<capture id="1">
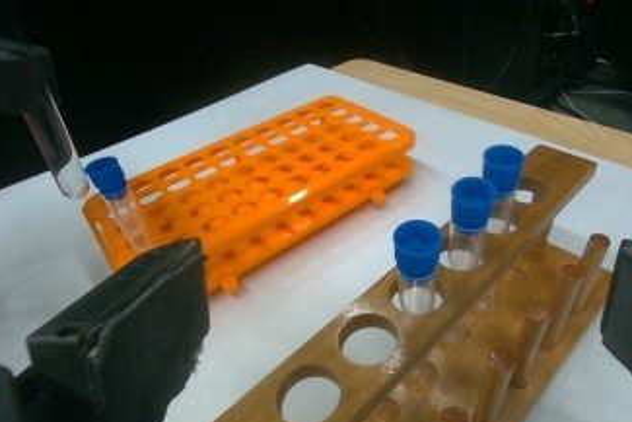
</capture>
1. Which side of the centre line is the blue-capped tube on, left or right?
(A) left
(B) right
B
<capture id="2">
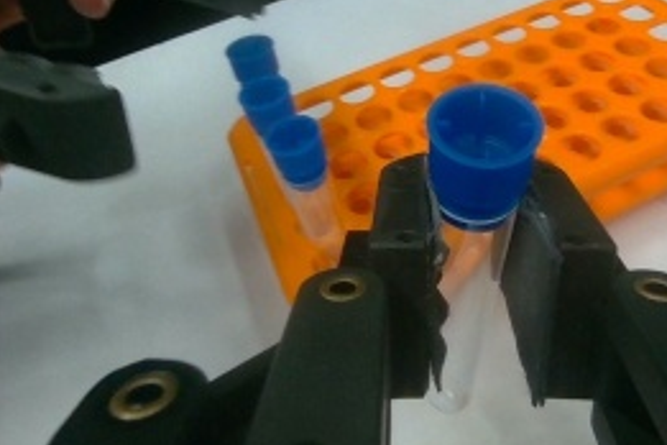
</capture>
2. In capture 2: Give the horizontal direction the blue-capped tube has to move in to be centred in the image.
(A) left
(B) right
A
